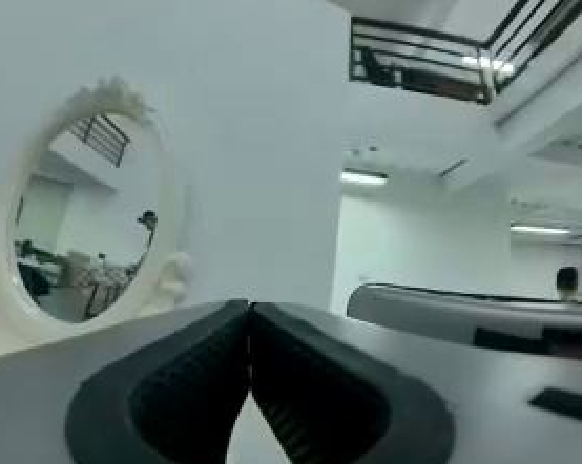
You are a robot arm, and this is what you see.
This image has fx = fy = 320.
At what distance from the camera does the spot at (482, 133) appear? around 2.58 m
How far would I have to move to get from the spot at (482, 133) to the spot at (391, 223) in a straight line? around 1.33 m
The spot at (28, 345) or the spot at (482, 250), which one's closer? the spot at (28, 345)
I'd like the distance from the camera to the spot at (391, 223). around 3.49 m
